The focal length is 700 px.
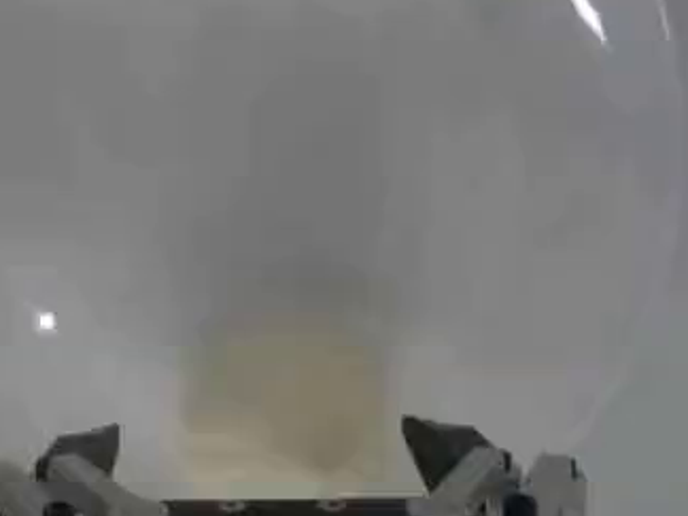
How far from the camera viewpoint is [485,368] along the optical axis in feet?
0.94

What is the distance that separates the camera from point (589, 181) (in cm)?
28.0

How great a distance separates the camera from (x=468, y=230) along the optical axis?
27.5 centimetres

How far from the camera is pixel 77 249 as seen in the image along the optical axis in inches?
9.37

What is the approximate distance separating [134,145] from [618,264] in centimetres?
19.1

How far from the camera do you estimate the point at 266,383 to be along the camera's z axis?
265 millimetres

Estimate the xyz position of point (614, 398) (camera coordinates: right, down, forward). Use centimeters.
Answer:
(11.0, 5.8, 30.5)

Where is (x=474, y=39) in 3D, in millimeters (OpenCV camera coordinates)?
(46, -78, 260)

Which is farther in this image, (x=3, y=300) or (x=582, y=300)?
(x=582, y=300)

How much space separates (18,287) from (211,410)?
0.09m

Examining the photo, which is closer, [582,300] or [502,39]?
[502,39]

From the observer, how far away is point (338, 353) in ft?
0.89

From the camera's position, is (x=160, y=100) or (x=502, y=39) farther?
(x=502, y=39)

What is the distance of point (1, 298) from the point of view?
23.3cm

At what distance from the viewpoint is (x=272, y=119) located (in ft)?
0.82

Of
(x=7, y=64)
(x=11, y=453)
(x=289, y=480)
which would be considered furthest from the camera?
(x=289, y=480)

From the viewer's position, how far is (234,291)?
0.26 meters

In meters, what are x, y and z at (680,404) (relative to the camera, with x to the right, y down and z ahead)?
(0.139, 0.062, 0.314)

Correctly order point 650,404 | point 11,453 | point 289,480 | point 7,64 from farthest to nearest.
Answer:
point 650,404 > point 289,480 > point 11,453 > point 7,64

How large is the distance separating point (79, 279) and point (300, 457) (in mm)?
110

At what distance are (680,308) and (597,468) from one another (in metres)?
0.07

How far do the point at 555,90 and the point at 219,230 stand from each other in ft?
0.44

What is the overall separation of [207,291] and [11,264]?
71 mm
